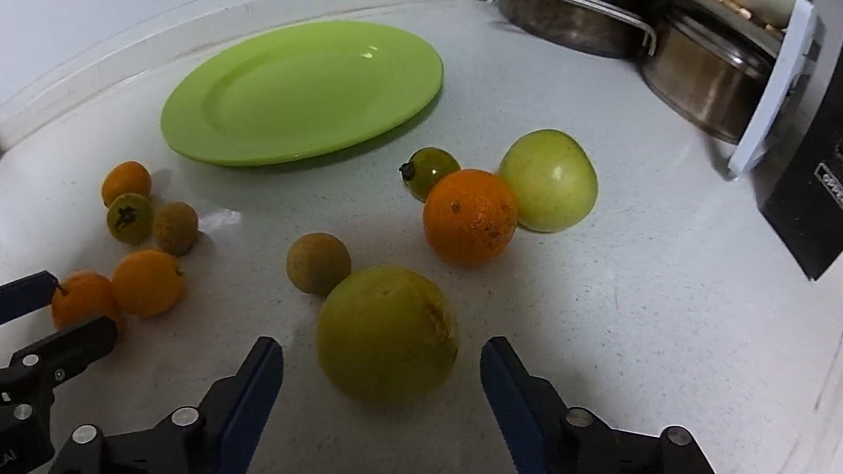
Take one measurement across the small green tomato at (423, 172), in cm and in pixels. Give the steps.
Real span ≈ 2.7 cm
Edge pixels: (407, 188), (446, 151)
Apparent span = √((446 − 407)² + (188 − 151)²) = 54 px
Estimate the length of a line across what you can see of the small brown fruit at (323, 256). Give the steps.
Real span ≈ 2.7 cm
Edge pixels: (293, 284), (340, 241)
Apparent span = √((340 − 293)² + (284 − 241)²) = 64 px
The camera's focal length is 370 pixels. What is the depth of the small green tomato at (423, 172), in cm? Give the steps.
Distance from the camera = focal length × real span ÷ apparent span = 370 × 2.7 ÷ 54 = 18.5 cm
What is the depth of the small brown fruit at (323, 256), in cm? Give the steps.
Distance from the camera = focal length × real span ÷ apparent span = 370 × 2.7 ÷ 64 = 15.6 cm
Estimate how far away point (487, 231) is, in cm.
14.6
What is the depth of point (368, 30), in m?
0.307
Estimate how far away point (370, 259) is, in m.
0.175
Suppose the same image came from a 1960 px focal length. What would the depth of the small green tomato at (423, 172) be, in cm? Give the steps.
Distance from the camera = focal length × real span ÷ apparent span = 1960 × 2.7 ÷ 54 = 98.0 cm
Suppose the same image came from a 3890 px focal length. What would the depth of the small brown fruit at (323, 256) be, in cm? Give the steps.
Distance from the camera = focal length × real span ÷ apparent span = 3890 × 2.7 ÷ 64 = 164.1 cm
